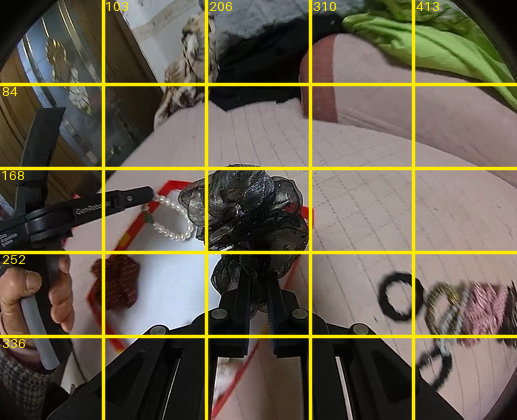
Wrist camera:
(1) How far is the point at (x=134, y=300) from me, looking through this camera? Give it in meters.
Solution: 0.211 m
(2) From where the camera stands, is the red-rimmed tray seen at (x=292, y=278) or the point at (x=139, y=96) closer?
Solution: The red-rimmed tray seen at (x=292, y=278)
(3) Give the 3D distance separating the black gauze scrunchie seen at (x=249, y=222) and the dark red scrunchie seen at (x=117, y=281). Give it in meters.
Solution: 0.217 m
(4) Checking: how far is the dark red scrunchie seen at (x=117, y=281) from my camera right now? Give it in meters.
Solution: 0.210 m
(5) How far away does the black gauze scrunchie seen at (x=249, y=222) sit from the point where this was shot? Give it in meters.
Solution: 0.118 m
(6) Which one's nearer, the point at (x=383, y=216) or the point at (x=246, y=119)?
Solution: The point at (x=383, y=216)
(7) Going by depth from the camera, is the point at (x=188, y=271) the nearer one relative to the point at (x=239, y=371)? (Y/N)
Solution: N
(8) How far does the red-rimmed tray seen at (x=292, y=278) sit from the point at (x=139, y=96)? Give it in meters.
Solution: 1.141 m
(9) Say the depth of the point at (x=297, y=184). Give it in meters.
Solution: 0.274 m
